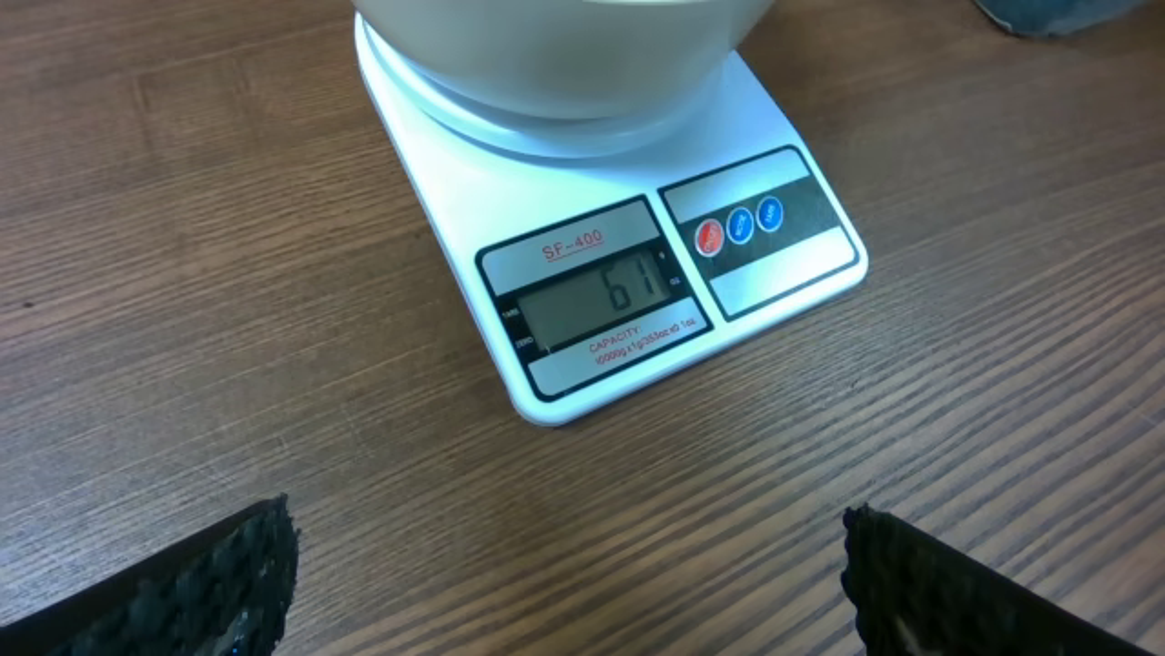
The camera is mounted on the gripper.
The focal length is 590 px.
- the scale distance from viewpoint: 21.4 centimeters
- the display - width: 1.9 centimeters
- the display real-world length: 5.1 centimeters
